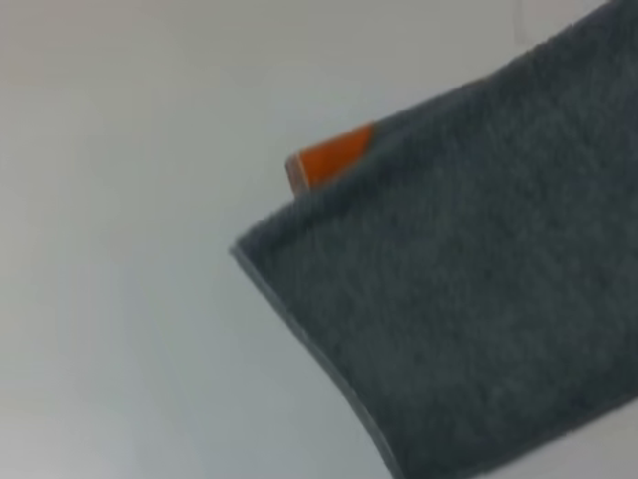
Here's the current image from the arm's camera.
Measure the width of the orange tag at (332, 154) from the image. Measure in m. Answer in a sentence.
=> The width of the orange tag at (332, 154) is 0.017 m.
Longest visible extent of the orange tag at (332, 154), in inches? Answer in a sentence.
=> The actual length of the orange tag at (332, 154) is close to 1.6 in.
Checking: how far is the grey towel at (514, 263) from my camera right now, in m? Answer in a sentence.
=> The depth of the grey towel at (514, 263) is 0.362 m.
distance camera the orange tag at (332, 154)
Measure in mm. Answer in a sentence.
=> The camera is separated from the orange tag at (332, 154) by 375 mm.
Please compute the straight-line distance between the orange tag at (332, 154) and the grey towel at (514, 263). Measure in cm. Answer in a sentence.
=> As the crow flies, the orange tag at (332, 154) to the grey towel at (514, 263) is 9.4 cm.
